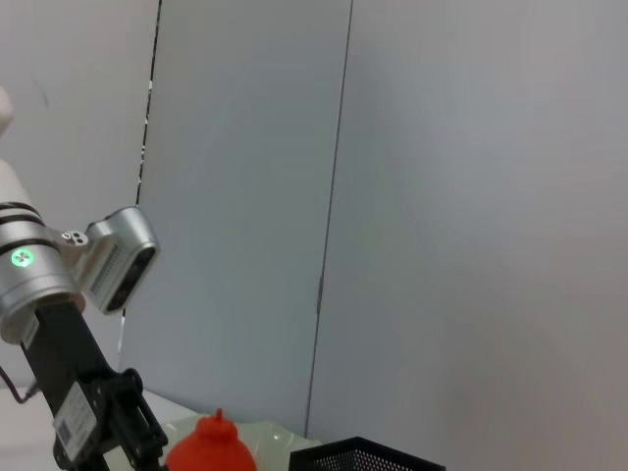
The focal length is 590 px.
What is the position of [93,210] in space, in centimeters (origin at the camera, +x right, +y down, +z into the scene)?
(-36.4, -4.3, 96.0)

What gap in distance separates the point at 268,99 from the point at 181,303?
342 mm

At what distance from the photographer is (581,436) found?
1.850 ft

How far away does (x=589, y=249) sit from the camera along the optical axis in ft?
1.903

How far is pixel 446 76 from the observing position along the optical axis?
696mm

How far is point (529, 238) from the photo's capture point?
616mm

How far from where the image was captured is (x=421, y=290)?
2.236 feet

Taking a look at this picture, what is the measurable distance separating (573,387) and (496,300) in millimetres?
110

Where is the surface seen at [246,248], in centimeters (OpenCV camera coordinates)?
(-10.7, 1.7, 86.0)

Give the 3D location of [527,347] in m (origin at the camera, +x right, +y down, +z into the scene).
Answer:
(0.209, 0.112, 0.604)

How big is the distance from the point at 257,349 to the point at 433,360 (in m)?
0.266

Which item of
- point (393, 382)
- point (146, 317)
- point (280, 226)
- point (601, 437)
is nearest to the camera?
point (601, 437)

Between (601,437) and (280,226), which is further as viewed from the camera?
(280,226)

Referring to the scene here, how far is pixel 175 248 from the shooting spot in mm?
956

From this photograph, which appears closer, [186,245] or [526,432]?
[526,432]

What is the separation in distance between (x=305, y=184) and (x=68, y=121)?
402 millimetres

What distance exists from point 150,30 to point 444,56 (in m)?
0.572

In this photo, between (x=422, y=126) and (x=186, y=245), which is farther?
(x=186, y=245)

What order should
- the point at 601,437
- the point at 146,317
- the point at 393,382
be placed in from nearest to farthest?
the point at 601,437, the point at 393,382, the point at 146,317

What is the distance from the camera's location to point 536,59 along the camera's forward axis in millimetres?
635

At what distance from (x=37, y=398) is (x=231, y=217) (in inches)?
14.46

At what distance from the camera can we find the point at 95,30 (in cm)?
95.7

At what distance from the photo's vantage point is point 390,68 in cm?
74.6
